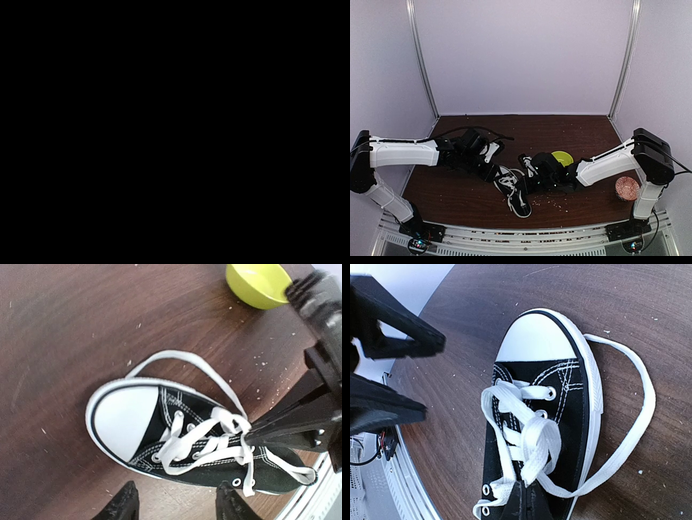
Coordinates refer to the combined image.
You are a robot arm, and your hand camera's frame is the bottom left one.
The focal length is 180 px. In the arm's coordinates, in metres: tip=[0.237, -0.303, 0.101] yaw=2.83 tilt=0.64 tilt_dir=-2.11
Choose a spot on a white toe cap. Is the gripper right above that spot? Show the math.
White toe cap: at (124, 419)
Where the gripper would land: (167, 472)
Offset right in the picture ≈ -0.036 m
Offset up in the picture ≈ 0.043 m
Picture right, in the arm's axes = (cos(yaw), sin(yaw)) = (cos(2.83), sin(2.83)) = (-0.952, 0.307)
Picture up, in the arm's axes = (-sin(yaw), cos(yaw)) = (-0.307, -0.952)
Move = offset right × picture right + offset up × picture up = -0.036 × (-0.952, 0.307) + 0.043 × (-0.307, -0.952) = (0.021, -0.052) m
New position = tip + move = (0.237, -0.303) + (0.021, -0.052) = (0.258, -0.355) m
Length of the move = √(0.021² + (-0.052)²) = 0.056 m
Lined up (within 0.02 m)? 0.056 ≥ 0.02, so no
